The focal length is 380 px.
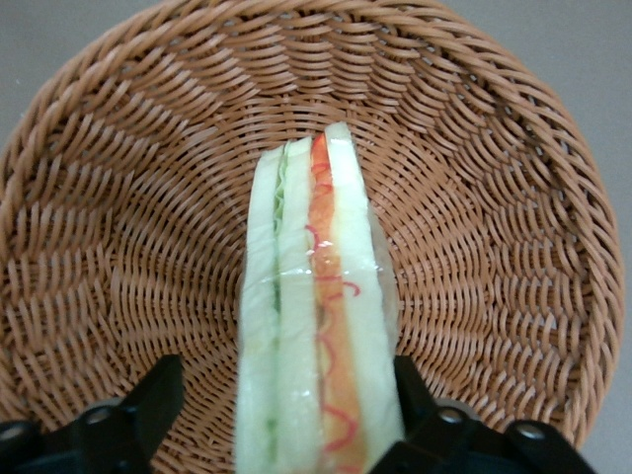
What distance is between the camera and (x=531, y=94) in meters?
0.157

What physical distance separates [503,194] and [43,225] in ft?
0.731

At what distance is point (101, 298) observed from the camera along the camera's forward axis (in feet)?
0.698

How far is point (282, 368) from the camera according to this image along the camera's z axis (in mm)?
122

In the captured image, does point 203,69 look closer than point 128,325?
Yes

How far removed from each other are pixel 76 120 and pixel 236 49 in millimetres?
77

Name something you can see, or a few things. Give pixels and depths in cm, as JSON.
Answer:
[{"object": "basket", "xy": [118, 197], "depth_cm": 20.5}, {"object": "sandwich", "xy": [316, 326], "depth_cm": 12.5}]

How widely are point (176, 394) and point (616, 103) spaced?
269 millimetres

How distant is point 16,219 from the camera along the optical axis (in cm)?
17.1

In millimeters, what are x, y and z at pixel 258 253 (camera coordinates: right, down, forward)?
(-23, 4, 148)

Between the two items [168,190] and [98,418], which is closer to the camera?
[98,418]

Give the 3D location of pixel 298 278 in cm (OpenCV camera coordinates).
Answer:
(-0.7, 1.3, 13.4)

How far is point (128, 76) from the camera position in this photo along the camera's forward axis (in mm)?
165

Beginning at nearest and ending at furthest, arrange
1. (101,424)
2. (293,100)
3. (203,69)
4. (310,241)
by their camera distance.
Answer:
1. (101,424)
2. (310,241)
3. (203,69)
4. (293,100)

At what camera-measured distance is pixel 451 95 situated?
0.173 metres

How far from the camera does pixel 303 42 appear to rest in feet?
0.558

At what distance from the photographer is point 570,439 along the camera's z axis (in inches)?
6.98

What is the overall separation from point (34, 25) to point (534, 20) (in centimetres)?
27.0
